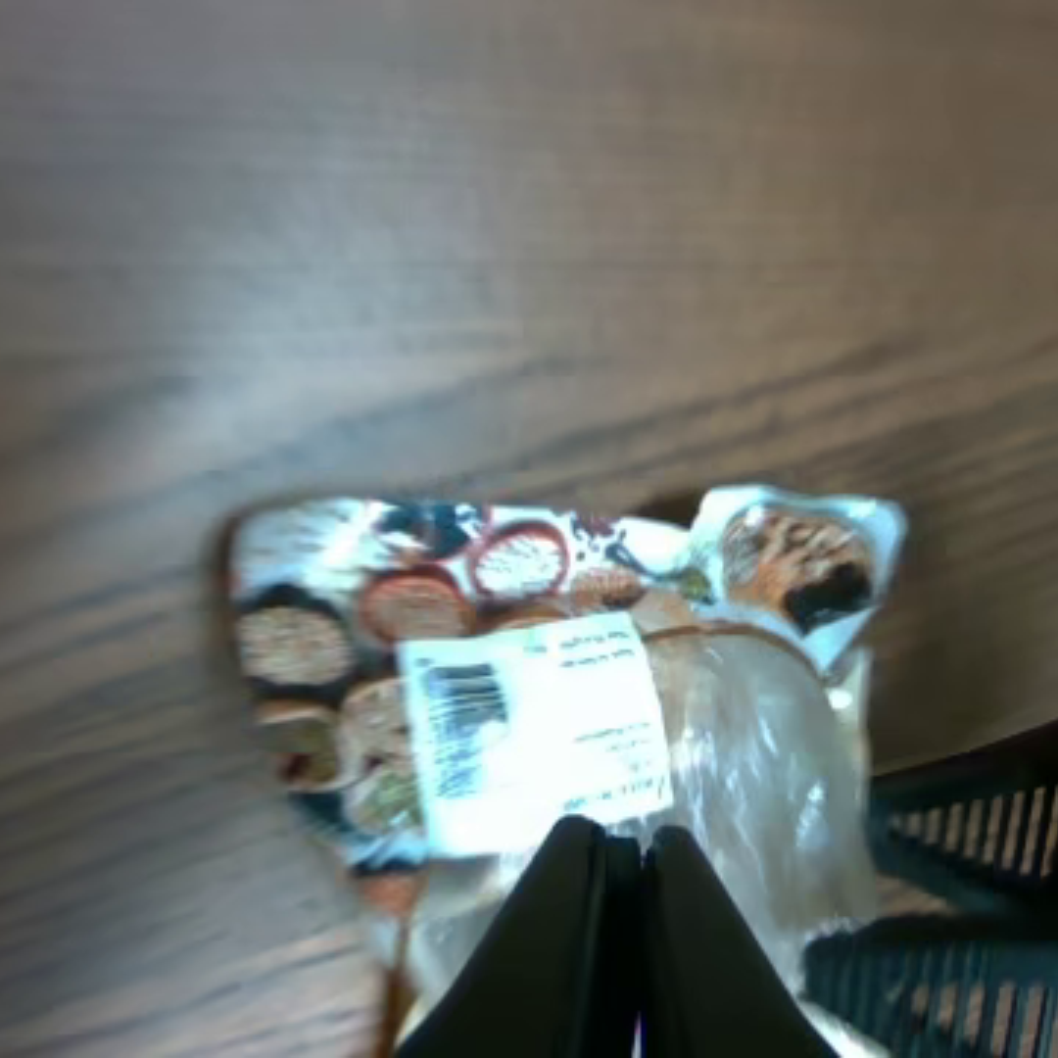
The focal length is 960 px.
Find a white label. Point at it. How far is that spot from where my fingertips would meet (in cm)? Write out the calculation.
Where the fingertips would meet: at (611, 869), depth ≈ 9.5 cm
White label: at (536, 709), depth ≈ 19.0 cm
Ahead = object depth - fingertip depth = 19.0 - 9.5 = 9.5 cm
Right of the fingertips ≈ -1.6 cm
Down from the fingertips ≈ 0.2 cm
Total distance = sqrt(ahead^2 + right^2 + down^2) = sqrt(9.5^2 + (-1.6)^2 + 0.2^2) = 9.6 cm
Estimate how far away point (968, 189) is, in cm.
27.1
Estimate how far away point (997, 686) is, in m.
0.291
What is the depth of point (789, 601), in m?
0.242
